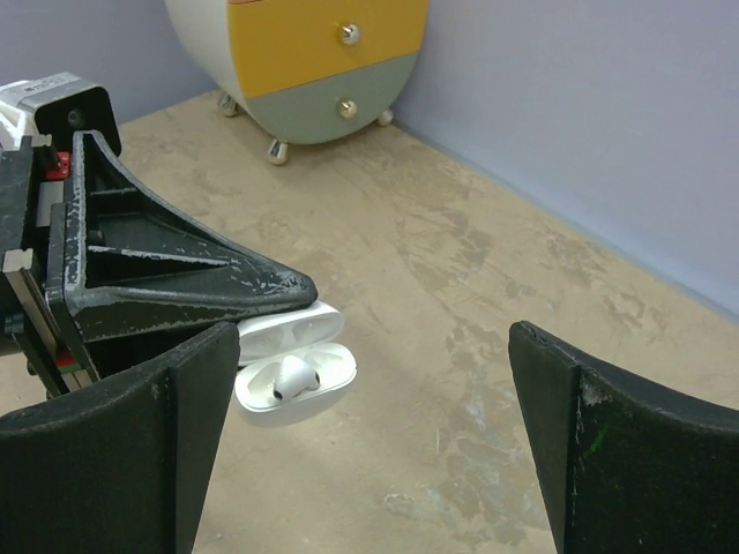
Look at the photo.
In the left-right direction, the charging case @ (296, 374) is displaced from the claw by 29 millimetres to the left.
